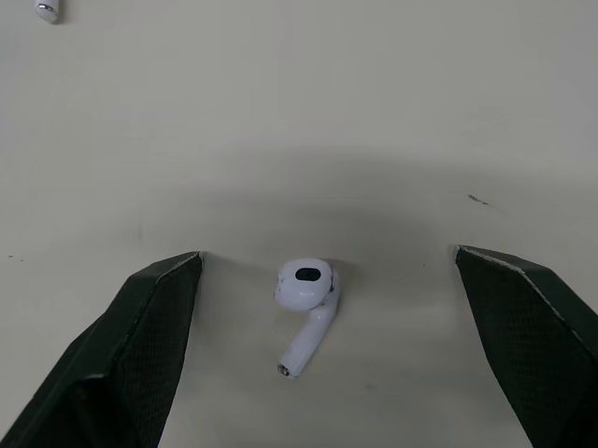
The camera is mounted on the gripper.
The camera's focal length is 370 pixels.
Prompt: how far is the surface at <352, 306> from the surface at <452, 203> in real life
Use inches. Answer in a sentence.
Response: The straight-line distance between the surface at <452, 203> and the surface at <352, 306> is 1.7 in.

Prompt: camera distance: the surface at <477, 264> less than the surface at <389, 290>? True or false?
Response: True.

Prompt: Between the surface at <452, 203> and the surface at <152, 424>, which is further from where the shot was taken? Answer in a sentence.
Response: In this photo, of the surface at <152, 424> and the surface at <452, 203>, the more distant one is the surface at <452, 203>.

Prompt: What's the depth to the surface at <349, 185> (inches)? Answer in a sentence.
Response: The range from the camera to the surface at <349, 185> is 4.5 in.

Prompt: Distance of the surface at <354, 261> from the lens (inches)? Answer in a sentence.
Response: The surface at <354, 261> has a depth from the camera of 4.3 in.

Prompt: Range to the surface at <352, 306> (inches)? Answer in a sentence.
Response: Measured from the camera, the surface at <352, 306> is 4.3 in away.

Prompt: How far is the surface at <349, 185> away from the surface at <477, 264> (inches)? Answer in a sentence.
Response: The segment joining the surface at <349, 185> and the surface at <477, 264> has a length of 1.7 in.

